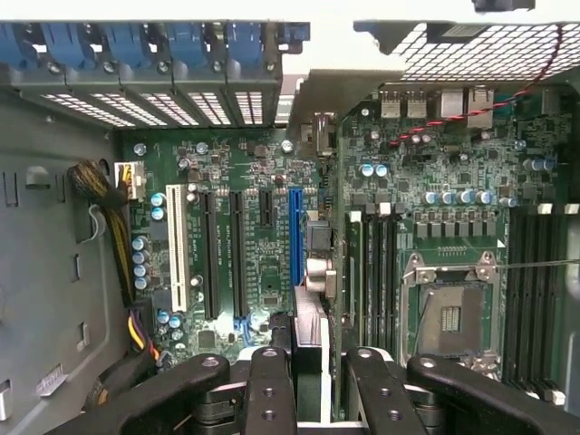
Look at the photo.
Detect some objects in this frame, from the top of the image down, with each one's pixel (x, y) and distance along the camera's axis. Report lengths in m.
- blue plastic clip: [291, 33]; 0.130 m
- blue plastic clip: [244, 39]; 0.123 m
- blue plastic clip: [185, 40]; 0.122 m
- blue plastic clip: [66, 43]; 0.120 m
- blue plastic clip: [128, 43]; 0.122 m
- black cable bundle: [86, 177]; 0.176 m
- green computer motherboard: [421, 225]; 0.252 m
- blue plastic clip: [242, 324]; 0.255 m

